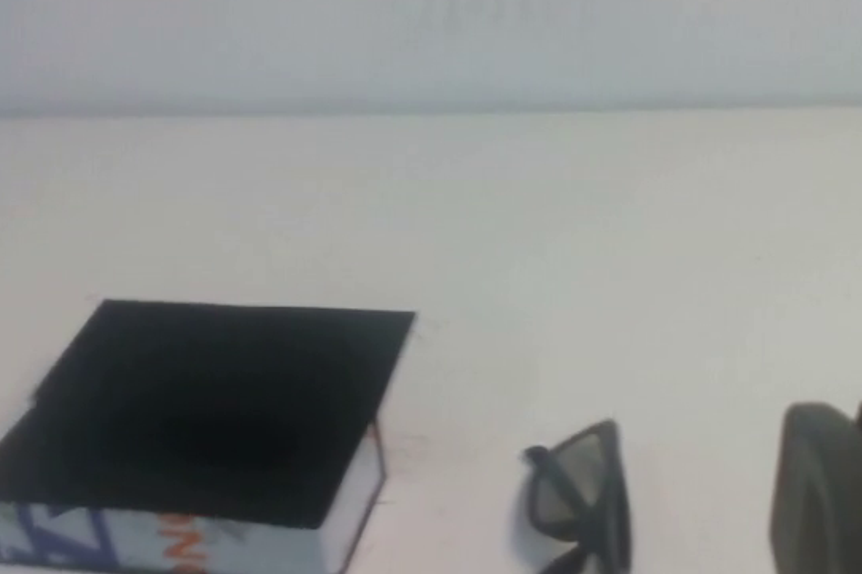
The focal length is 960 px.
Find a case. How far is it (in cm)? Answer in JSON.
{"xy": [207, 433], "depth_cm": 41.7}
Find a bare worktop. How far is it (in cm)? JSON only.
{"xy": [703, 252], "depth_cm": 58.1}
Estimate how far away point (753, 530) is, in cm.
39.5
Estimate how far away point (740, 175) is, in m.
0.657
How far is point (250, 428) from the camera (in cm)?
41.7
